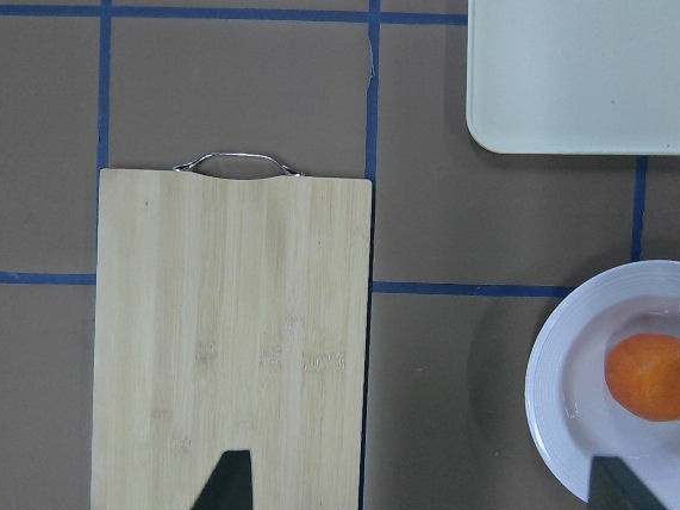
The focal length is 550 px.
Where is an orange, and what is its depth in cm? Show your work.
Position in the image: (654, 369)
Edges: (656, 334), (656, 420)
Size in pixels = 420 - 334 = 86 px
Actual size ≈ 7.0 cm
Depth = focal length * actual size / size in pixels = 550 * 7.0 / 86 = 44.8 cm
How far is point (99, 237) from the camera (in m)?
0.499
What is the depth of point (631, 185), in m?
0.496
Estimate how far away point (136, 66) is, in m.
0.501
